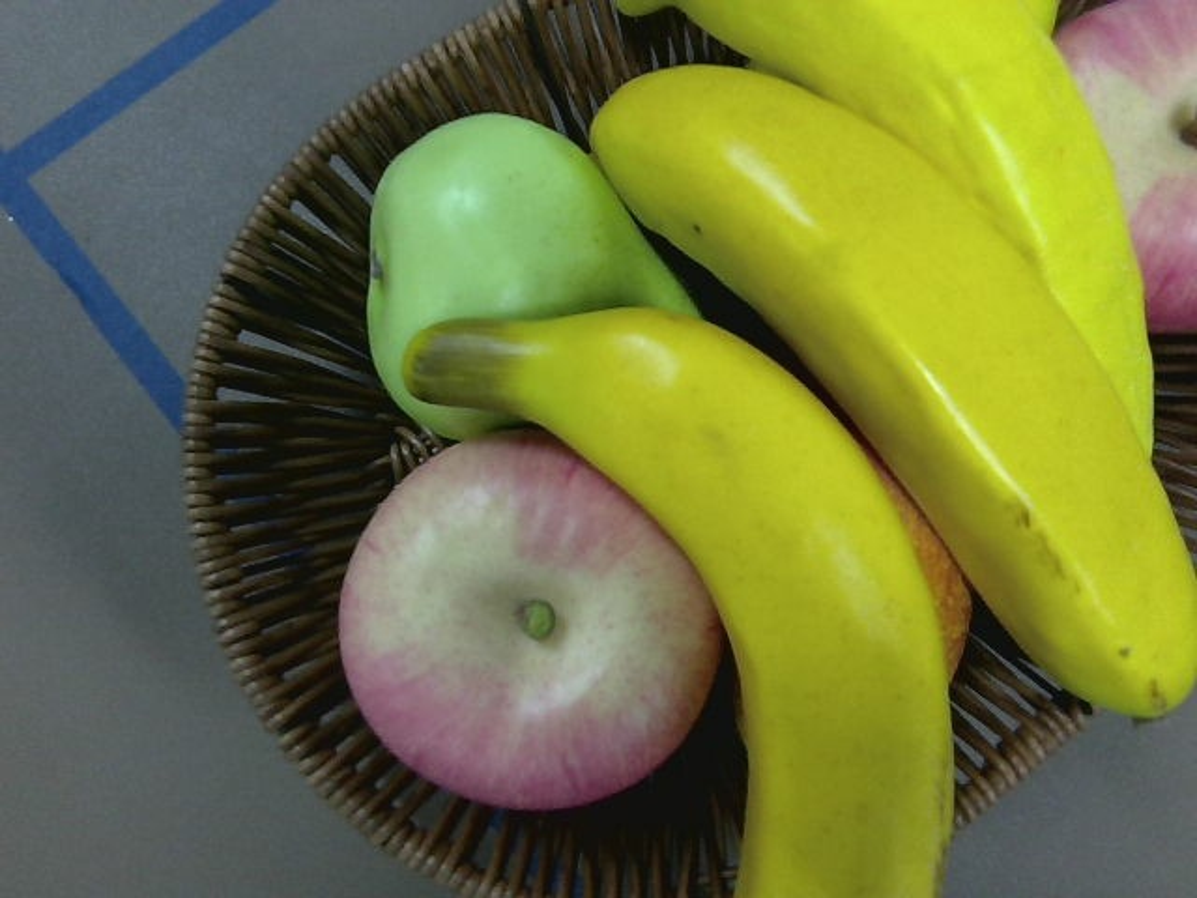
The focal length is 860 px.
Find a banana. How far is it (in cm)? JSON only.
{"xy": [904, 300], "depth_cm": 15.6}
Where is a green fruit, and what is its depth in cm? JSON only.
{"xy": [496, 219], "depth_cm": 18.0}
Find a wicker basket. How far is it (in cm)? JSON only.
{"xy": [296, 438], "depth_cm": 22.5}
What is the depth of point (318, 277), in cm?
22.6
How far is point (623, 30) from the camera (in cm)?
23.7
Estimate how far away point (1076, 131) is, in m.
0.164
